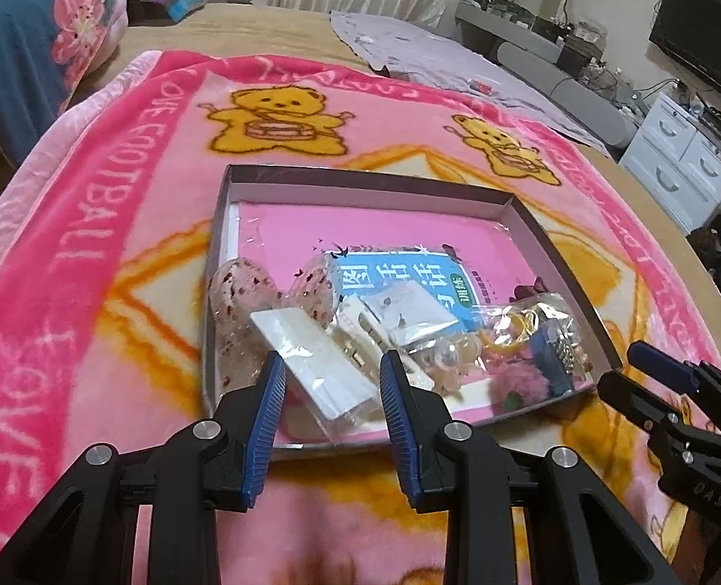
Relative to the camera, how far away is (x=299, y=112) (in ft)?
1.456

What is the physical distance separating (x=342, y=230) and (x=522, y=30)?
2.413 m

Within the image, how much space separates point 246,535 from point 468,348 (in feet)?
0.529

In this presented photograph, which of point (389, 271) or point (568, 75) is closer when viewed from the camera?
point (389, 271)

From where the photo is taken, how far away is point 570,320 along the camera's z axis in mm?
249

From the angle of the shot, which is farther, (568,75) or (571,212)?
(568,75)

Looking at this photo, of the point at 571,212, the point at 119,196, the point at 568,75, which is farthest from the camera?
the point at 568,75

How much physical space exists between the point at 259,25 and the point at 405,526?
117.0cm

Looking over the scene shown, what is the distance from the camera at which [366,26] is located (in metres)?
1.071

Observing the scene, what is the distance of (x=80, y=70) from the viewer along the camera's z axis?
0.877ft

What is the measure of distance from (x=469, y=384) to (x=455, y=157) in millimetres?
343

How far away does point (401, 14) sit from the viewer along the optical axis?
2.120 m

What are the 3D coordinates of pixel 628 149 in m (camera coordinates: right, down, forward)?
(1.312, -0.658, 1.289)

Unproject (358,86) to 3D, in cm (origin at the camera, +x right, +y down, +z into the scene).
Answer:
(0.3, -35.7, 55.8)

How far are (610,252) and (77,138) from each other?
27.47 inches

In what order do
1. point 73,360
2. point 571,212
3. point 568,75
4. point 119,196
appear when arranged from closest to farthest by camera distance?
point 73,360 → point 119,196 → point 571,212 → point 568,75

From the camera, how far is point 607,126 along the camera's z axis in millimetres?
1362

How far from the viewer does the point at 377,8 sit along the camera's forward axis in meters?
2.051

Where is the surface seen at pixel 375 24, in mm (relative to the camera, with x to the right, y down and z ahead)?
(85, -1061, 1157)

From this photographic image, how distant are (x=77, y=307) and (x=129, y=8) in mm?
1077

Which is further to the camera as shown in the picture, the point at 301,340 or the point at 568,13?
the point at 568,13

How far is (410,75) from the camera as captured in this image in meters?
0.648

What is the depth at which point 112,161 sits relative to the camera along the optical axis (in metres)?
0.291
